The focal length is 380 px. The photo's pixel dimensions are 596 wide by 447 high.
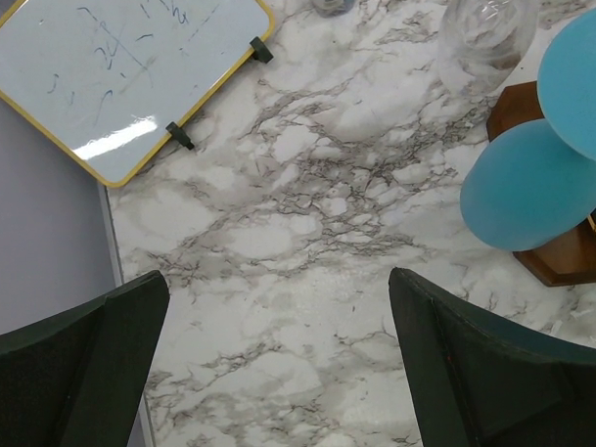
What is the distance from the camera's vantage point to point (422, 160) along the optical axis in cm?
43.3

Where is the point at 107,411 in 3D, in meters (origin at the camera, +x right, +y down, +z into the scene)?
(-0.050, 0.050, 0.099)

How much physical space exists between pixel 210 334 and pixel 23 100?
1.151 ft

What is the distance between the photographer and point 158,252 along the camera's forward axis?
0.489m

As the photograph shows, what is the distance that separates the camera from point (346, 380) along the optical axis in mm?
411

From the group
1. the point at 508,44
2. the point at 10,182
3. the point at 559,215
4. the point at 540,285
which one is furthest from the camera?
the point at 10,182

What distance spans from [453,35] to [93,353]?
30.4cm

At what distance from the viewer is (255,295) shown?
45.0 centimetres

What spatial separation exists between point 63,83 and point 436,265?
476mm

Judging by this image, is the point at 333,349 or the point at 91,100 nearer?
the point at 333,349

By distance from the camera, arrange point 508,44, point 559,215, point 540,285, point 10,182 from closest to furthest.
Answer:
point 559,215 → point 508,44 → point 540,285 → point 10,182

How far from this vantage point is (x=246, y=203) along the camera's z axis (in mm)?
472

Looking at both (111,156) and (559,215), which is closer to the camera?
(559,215)

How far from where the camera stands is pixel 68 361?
0.083m

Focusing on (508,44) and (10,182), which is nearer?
(508,44)

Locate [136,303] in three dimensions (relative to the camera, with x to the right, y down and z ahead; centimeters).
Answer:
(-5.1, 2.5, 11.9)

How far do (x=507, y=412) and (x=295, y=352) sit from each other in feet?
1.242

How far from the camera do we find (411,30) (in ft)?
1.516

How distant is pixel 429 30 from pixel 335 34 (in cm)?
11.3

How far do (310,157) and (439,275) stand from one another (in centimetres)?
19.9

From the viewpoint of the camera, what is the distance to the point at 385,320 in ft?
1.355

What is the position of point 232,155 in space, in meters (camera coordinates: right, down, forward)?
(-0.083, -0.087, 0.488)

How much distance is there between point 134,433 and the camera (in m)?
0.461
